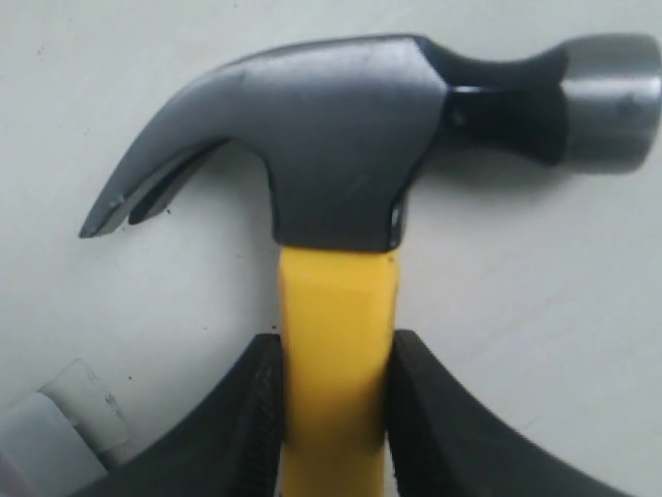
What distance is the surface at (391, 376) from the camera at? 10.5 cm
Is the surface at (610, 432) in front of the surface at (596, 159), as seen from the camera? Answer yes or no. no
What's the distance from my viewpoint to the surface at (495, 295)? 11.5 cm
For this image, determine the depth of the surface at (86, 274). 14.9 cm
